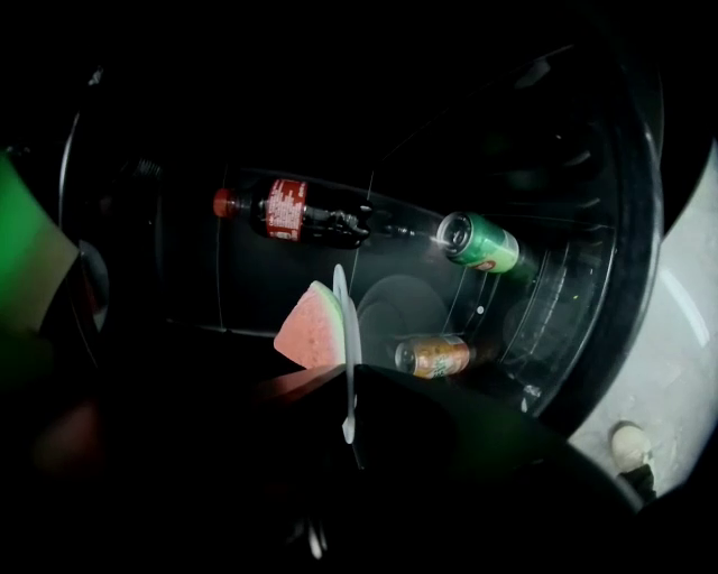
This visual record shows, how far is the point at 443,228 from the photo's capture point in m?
0.200

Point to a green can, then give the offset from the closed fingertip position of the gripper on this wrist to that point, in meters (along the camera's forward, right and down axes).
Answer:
(484, 243), offset (0.059, 0.151, -0.101)

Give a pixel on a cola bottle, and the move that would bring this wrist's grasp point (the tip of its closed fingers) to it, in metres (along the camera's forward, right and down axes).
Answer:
(294, 213), offset (0.032, -0.050, -0.117)

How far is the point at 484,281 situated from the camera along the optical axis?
405mm

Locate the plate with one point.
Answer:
[348, 325]

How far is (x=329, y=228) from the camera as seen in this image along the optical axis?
0.520 ft

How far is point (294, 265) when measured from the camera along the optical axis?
0.273 meters

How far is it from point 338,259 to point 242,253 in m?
0.159

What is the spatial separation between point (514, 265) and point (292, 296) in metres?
0.361

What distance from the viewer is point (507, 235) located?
180mm

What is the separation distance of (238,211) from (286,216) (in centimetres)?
5.5

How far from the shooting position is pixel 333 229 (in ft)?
0.528

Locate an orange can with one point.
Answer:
(434, 355)

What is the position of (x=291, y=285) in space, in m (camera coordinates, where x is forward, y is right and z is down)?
(0.284, -0.118, 0.000)

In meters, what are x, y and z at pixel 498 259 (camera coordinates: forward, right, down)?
(0.181, 0.180, -0.033)

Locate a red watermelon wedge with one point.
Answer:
[309,332]

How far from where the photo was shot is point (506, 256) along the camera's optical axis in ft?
0.595

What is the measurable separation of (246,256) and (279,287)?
0.077 m

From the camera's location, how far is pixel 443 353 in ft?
0.774
